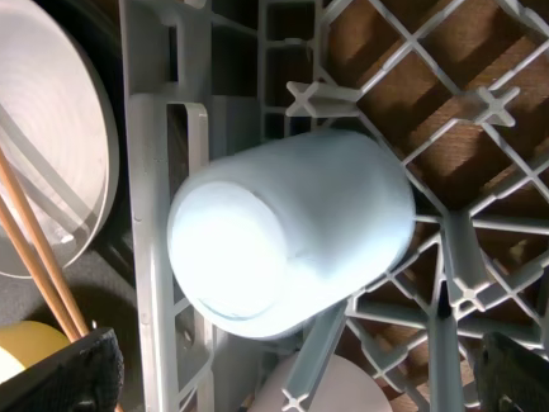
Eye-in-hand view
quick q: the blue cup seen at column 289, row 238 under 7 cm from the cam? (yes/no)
No.
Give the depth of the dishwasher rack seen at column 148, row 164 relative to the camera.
13.9 cm.
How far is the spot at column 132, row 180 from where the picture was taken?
That's 14.1 cm.
